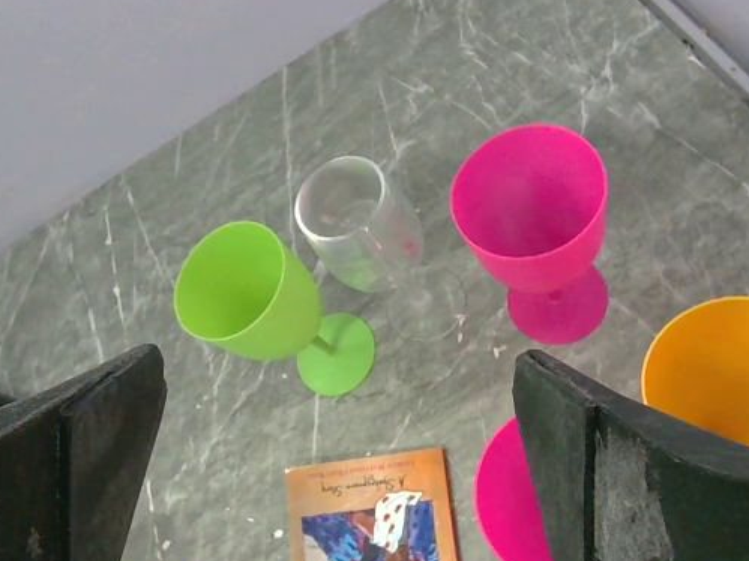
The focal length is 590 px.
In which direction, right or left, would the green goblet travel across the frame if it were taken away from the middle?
left
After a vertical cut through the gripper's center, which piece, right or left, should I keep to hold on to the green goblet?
left
